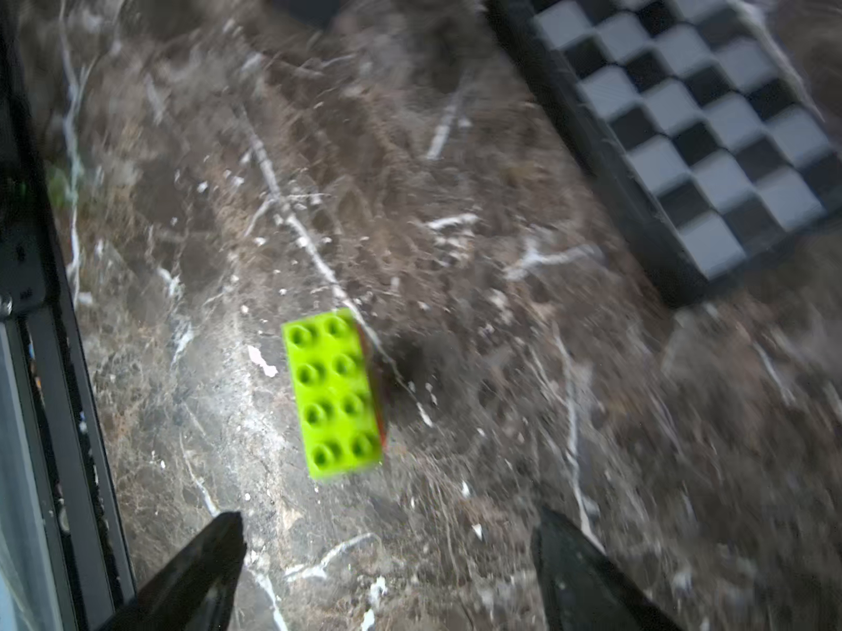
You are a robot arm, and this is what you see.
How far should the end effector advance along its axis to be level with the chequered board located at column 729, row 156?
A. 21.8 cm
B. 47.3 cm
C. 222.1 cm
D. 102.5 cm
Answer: A
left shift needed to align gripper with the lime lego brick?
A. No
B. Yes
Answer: B
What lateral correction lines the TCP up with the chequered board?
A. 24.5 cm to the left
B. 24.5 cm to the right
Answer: B
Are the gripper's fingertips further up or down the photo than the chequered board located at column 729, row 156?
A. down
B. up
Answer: A
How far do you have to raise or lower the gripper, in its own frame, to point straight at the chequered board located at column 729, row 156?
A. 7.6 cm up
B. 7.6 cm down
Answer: A
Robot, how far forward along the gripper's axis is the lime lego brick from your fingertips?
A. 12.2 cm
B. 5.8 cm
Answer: B
